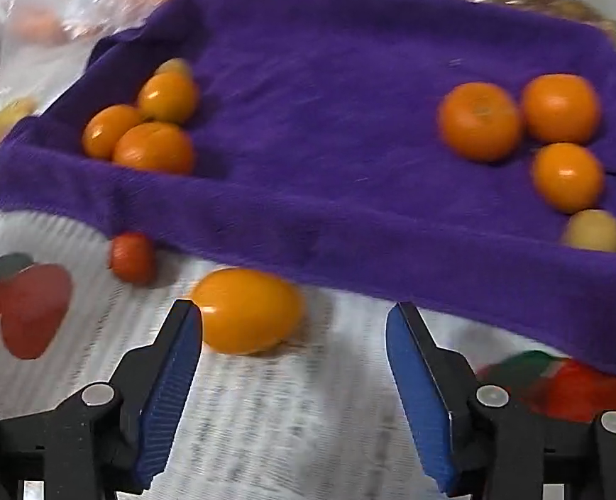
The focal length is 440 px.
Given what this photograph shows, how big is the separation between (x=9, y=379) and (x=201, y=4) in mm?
297

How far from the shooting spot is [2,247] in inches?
8.08

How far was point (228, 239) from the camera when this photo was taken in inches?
6.89

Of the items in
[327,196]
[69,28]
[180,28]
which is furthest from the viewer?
[69,28]

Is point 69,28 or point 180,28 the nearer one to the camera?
point 180,28

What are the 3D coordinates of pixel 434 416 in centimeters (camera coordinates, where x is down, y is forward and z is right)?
(3.3, 7.9, 2.5)

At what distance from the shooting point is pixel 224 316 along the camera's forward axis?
147mm

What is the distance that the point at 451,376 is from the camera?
0.09 meters

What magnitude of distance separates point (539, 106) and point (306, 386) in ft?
0.57

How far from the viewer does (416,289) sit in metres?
0.16

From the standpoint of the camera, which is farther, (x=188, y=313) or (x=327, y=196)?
(x=327, y=196)

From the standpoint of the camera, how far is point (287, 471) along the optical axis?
13.7 cm

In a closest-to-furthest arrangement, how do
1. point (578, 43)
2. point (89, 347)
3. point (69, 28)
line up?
1. point (89, 347)
2. point (578, 43)
3. point (69, 28)

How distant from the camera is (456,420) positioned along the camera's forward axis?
7.3cm

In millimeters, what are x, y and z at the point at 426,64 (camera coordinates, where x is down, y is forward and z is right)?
(-120, 260, 79)

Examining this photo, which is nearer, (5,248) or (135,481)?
(135,481)

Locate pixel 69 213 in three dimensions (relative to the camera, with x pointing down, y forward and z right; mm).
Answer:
(-17, 209, -127)

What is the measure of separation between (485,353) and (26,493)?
18.8 cm

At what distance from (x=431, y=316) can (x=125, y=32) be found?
0.26 metres

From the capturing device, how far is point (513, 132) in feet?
0.61

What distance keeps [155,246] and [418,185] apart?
126mm

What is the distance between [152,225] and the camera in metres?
0.18

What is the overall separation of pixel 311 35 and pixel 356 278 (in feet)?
0.67
